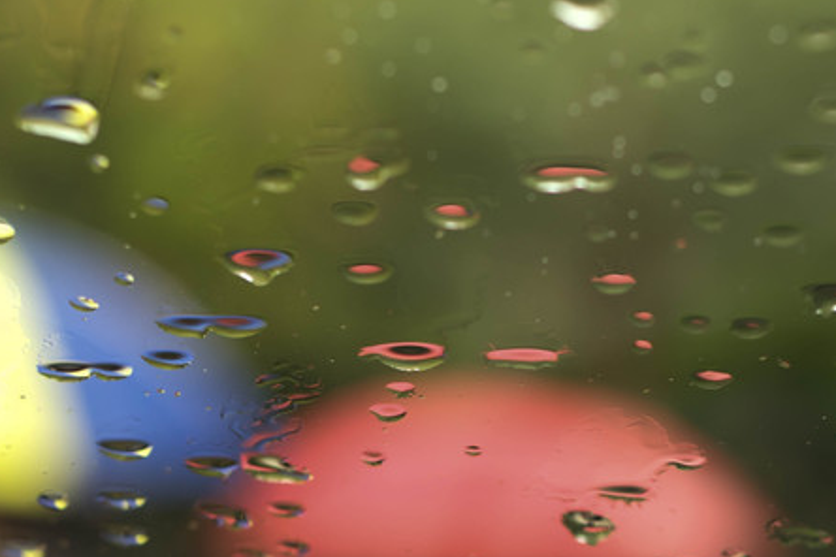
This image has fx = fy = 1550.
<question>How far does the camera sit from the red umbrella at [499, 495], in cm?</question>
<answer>The red umbrella at [499, 495] sits about 264.5 cm away.</answer>
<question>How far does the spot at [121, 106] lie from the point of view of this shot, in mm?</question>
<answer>The camera is 2473 mm from the spot at [121, 106].</answer>
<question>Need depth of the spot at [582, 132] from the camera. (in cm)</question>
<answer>It's about 250.4 cm away.</answer>
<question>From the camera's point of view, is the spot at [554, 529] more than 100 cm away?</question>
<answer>yes</answer>
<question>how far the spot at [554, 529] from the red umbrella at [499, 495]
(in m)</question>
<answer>0.107 m</answer>
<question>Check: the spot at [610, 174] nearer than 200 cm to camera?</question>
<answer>no</answer>
